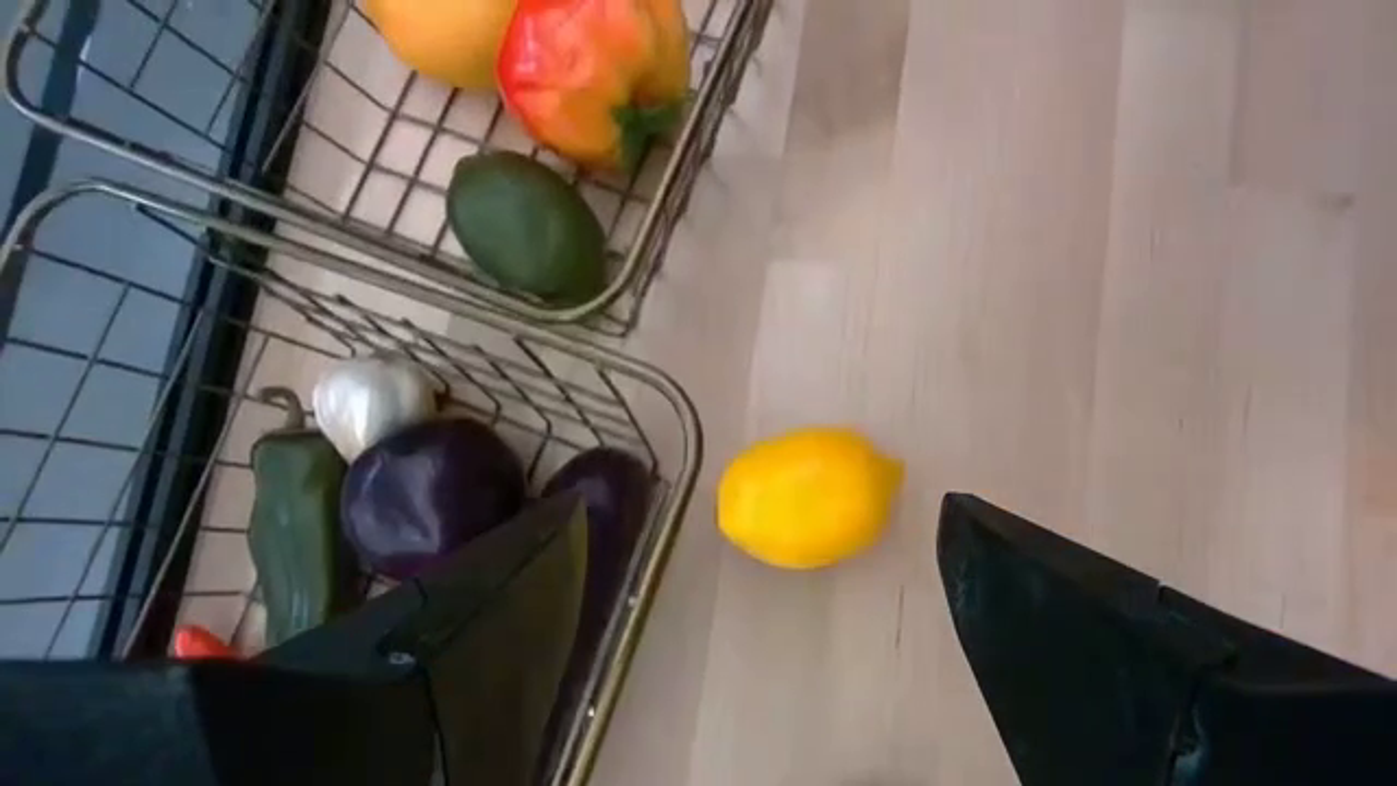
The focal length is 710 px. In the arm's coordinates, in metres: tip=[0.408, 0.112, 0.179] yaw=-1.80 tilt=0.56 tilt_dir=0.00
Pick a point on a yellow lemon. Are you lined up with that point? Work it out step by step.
Yellow lemon: at (808, 487)
Spot straight below the gripper: (792, 532)
Error right in the picture ≈ 0.007 m
Error up in the picture ≈ 0.016 m
Picture right, in the arm's axes = (cos(yaw), sin(yaw)) = (cos(-1.80), sin(-1.80)) = (-0.227, -0.974)
Picture up, in the arm's axes = (-sin(yaw), cos(yaw)) = (0.974, -0.227)
Move = error right * picture right + error up * picture up = 0.007 * (-0.227, -0.974) + 0.016 * (0.974, -0.227) = (0.014, -0.010) m
Goal = tip + move = (0.408, 0.112) + (0.014, -0.010) = (0.422, 0.102) m
Distance to move = sqrt(0.014^2 + (-0.010)^2) = 0.017 m
Lined up (within 0.02 m)? 0.017 < 0.02, so yes
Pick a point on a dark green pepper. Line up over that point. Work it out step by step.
Dark green pepper: at (302, 557)
Spot straight below the gripper: (792, 532)
Error right in the picture ≈ -0.192 m
Error up in the picture ≈ -0.009 m
Picture right, in the arm's axes = (cos(yaw), sin(yaw)) = (cos(-1.80), sin(-1.80)) = (-0.227, -0.974)
Picture up, in the arm's axes = (-sin(yaw), cos(yaw)) = (0.974, -0.227)
Move = error right * picture right + error up * picture up = -0.192 * (-0.227, -0.974) + (-0.009) * (0.974, -0.227) = (0.035, 0.189) m
Goal = tip + move = (0.408, 0.112) + (0.035, 0.189) = (0.443, 0.301) m
Distance to move = sqrt(0.035^2 + 0.189^2) = 0.192 m
Already lined up (within 0.02 m)? 0.192 >= 0.02, so no
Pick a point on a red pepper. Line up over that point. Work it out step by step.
Red pepper: at (594, 53)
Spot straight below the gripper: (792, 532)
Error right in the picture ≈ -0.067 m
Error up in the picture ≈ 0.173 m
Picture right, in the arm's axes = (cos(yaw), sin(yaw)) = (cos(-1.80), sin(-1.80)) = (-0.227, -0.974)
Picture up, in the arm's axes = (-sin(yaw), cos(yaw)) = (0.974, -0.227)
Move = error right * picture right + error up * picture up = -0.067 * (-0.227, -0.974) + 0.173 * (0.974, -0.227) = (0.184, 0.026) m
Goal = tip + move = (0.408, 0.112) + (0.184, 0.026) = (0.592, 0.138) m
Distance to move = sqrt(0.184^2 + 0.026^2) = 0.186 m
Already lined up (within 0.02 m)? 0.186 >= 0.02, so no
